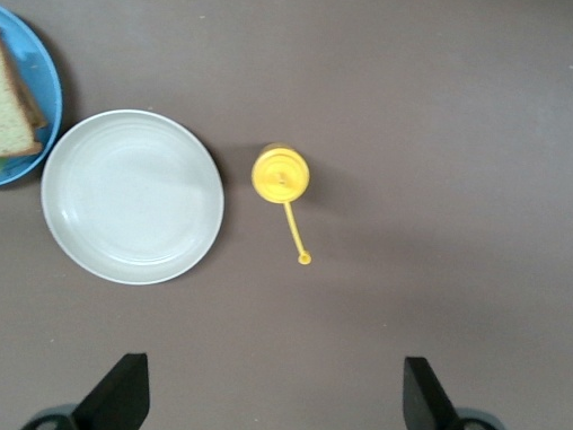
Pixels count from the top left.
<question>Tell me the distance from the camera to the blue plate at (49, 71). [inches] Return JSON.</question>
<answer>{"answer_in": 18.7}</answer>
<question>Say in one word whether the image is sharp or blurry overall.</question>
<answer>Sharp</answer>
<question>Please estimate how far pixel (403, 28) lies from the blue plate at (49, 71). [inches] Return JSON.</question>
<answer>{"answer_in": 15.4}</answer>
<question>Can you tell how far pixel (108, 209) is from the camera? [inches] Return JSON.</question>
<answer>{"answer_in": 20.2}</answer>
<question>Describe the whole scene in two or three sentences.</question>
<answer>An empty white plate sits on a plain grey-brown surface, with a small yellow bottle-like container with an attached strap to its right. At the left edge, part of a blue plate holding a sandwich is visible. Two black gripper fingers reach in from the bottom of the view.</answer>
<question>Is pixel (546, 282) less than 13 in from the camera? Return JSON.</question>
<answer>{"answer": false}</answer>
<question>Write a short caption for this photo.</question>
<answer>Plates and a yellow bottle on a tabletop</answer>
